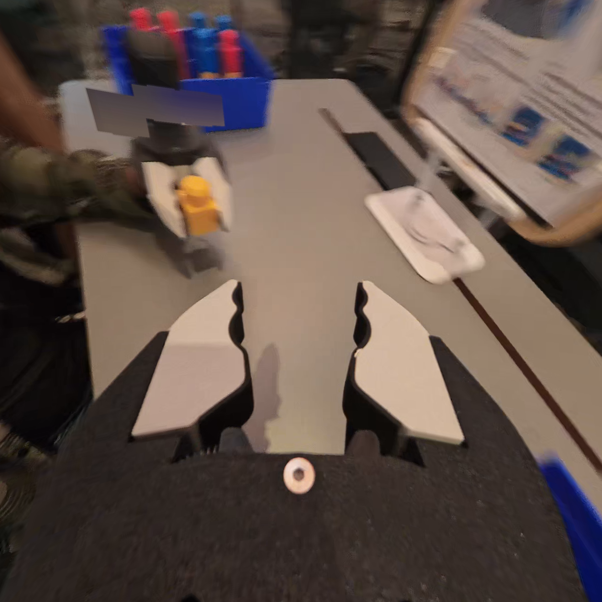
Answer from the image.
* **depth at the spot at pixel column 417, row 338:** 8.9 cm
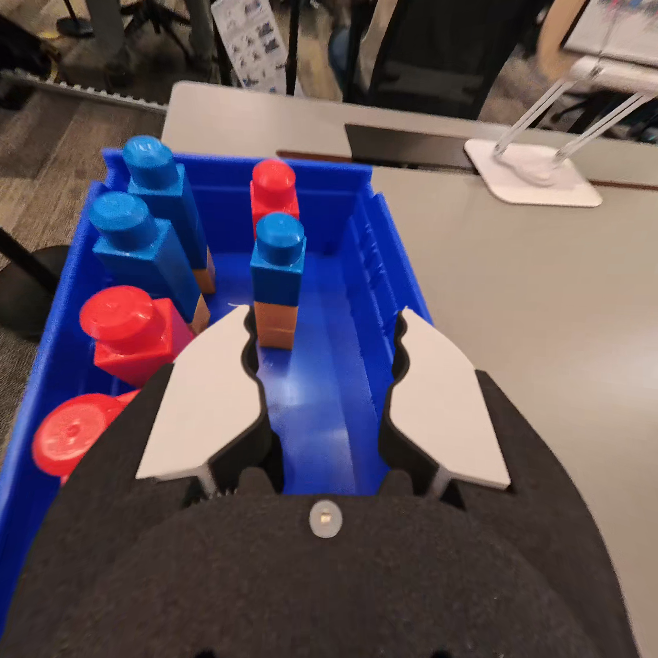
* **depth at the spot at pixel column 22, row 0:** 190.5 cm
